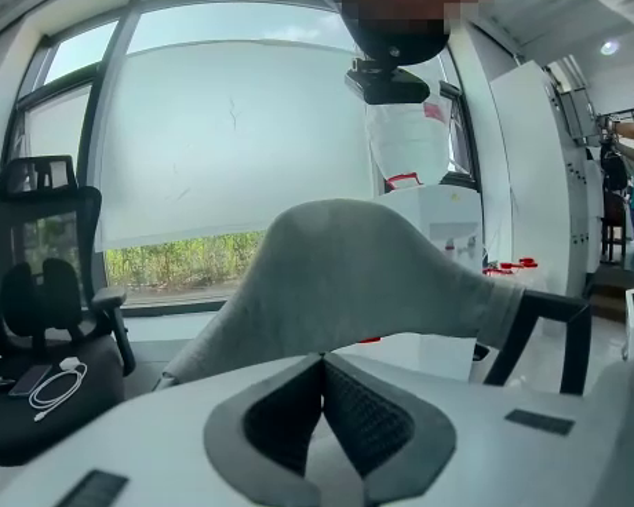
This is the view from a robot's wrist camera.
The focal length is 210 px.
Input: Tell me the distance from the camera to the point at (324, 208). Measure in centimeters. Leave out the unit.
Output: 37.5
Input: Tell me the distance from the camera to the point at (496, 318). Measure in centimeters. Leave out the unit.
Output: 27.7
Input: Tell me the distance from the camera to the point at (195, 255). Measure in centimeters. Leave out the unit.
Output: 101.2
Input: Tell me the distance from the camera to the point at (137, 325). Measure in centimeters. Leave out the unit.
Output: 76.5
Input: Tell me the distance from the camera to the point at (502, 324). Measure in centimeters. Leave out the unit.
Output: 26.8
